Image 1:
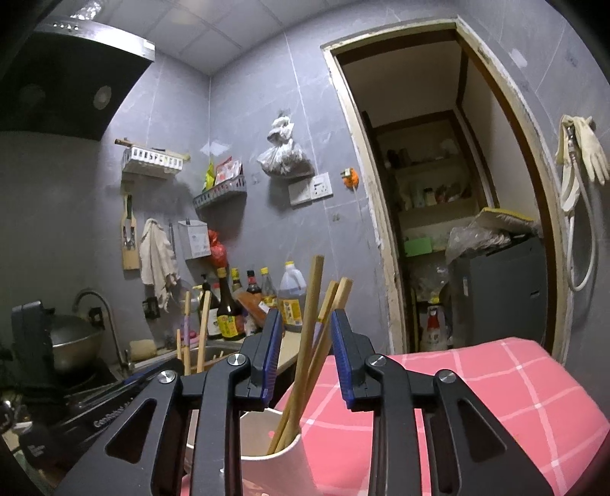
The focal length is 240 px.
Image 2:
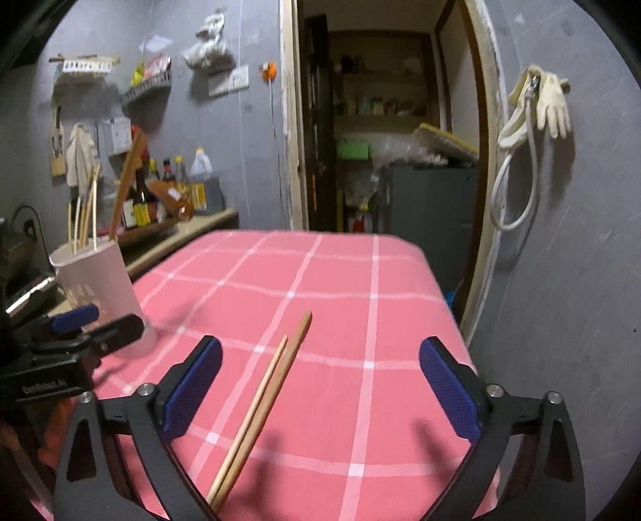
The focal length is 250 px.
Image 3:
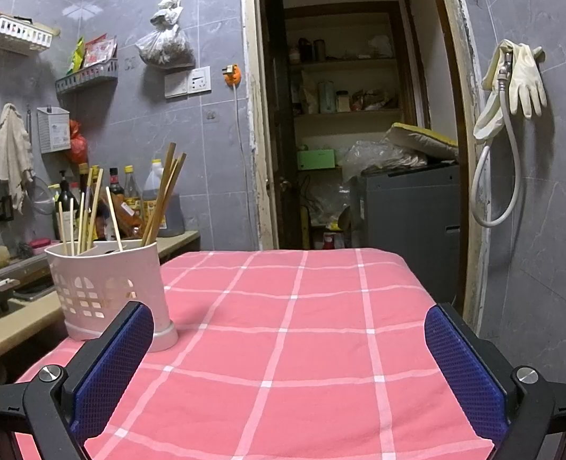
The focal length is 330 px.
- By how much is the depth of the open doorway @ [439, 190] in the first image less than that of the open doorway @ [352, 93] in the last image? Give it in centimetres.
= 39.7
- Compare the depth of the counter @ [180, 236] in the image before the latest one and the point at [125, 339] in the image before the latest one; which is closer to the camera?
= point at [125, 339] in the image before the latest one
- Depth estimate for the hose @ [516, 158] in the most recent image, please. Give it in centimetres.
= 74.6
